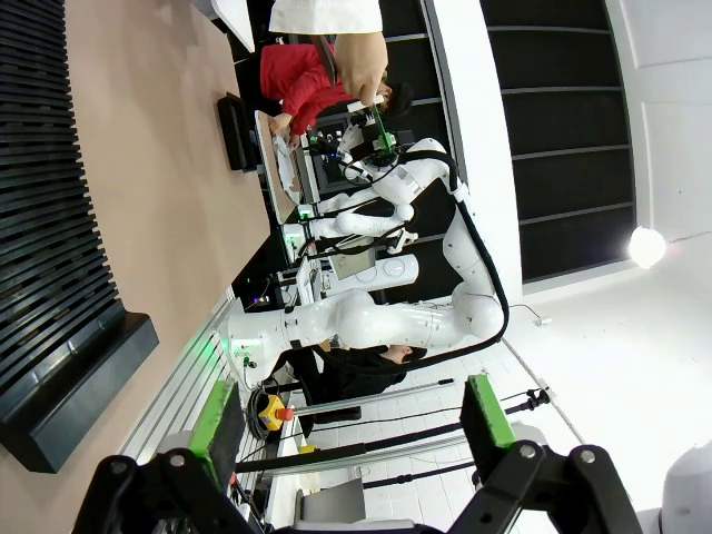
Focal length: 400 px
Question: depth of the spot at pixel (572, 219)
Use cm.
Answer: Estimated at 502.0 centimeters.

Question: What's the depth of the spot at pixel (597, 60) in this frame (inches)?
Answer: Around 168.4 inches.

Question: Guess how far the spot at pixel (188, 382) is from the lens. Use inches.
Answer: 29.3 inches from the camera.

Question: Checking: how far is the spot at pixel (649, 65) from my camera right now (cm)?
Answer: The spot at pixel (649, 65) sits about 375.5 centimeters away.

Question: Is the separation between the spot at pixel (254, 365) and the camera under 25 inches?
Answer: nope

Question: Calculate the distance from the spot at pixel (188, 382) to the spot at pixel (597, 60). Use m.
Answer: Straight line: 5.970 meters.

